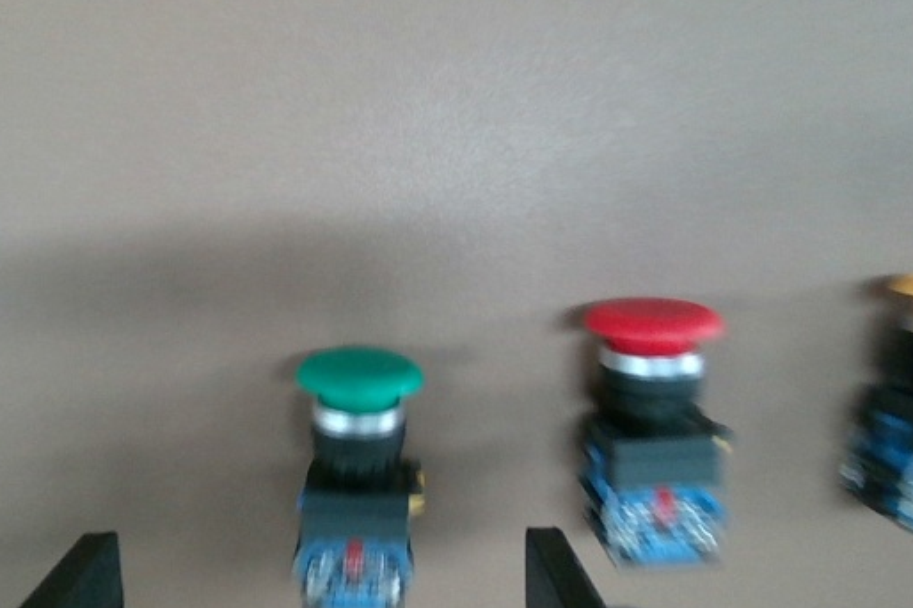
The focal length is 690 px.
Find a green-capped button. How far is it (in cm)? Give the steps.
Pixel: (347, 377)
Edges: (297, 380), (421, 380)
Span in pixels = 421 − 297 = 124 px
True span ≈ 3.7 cm
Distance from the camera = focal length × true span / span in pixels = 690 × 3.7 / 124 = 20.6 cm
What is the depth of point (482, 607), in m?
0.239
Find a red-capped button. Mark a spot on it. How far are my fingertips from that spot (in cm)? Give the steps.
Where the fingertips would meet: pixel (322, 541), depth ≈ 16.4 cm
Red-capped button: pixel (635, 324), depth ≈ 20.0 cm
Ahead = object depth − fingertip depth = 20.0 − 16.4 = 3.6 cm
Right of the fingertips ≈ 8.9 cm
Down from the fingertips ≈ -5.0 cm
Total distance = √(ahead² + right² + down²) = √(3.6² + 8.9² + (-5.0)²) = 10.8 cm
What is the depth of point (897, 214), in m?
0.224
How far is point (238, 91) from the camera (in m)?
0.217
